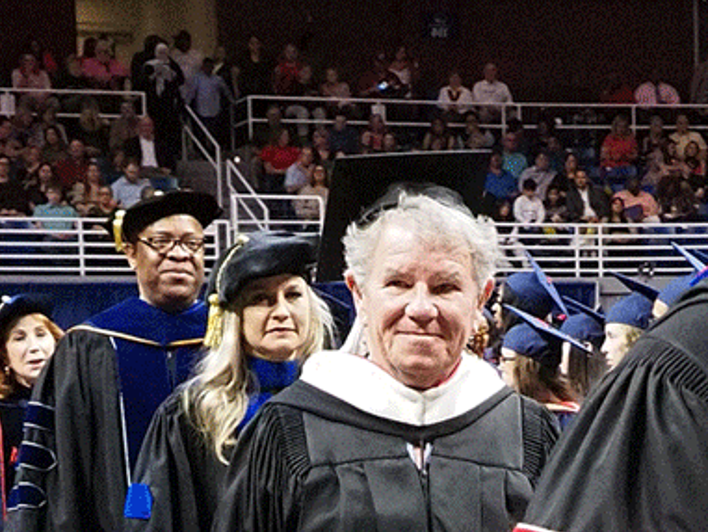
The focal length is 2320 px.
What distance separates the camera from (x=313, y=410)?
439 cm

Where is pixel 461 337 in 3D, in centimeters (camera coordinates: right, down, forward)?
(20, 13, 440)

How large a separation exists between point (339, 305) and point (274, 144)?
17.8 meters

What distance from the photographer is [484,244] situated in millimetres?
4449

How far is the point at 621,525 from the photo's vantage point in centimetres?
214

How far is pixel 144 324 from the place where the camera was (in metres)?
6.41

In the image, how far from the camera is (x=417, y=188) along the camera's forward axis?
477cm

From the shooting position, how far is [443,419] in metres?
4.35

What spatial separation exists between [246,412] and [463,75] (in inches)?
884

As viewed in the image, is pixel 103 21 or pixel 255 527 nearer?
pixel 255 527

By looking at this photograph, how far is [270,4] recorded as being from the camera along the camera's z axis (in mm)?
27083

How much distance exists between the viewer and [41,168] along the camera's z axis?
2204cm

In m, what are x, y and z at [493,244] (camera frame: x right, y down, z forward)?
(0.27, -0.04, 4.52)

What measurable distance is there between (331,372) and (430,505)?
0.34 metres

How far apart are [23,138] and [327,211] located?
18614 mm

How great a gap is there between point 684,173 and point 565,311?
16.1 m

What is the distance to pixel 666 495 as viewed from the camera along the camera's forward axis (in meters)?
2.15

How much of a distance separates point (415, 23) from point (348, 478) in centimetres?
2341

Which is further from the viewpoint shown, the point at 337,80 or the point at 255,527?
the point at 337,80

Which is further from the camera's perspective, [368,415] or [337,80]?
[337,80]

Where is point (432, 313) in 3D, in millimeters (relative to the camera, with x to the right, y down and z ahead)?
(144, 87, 4324)
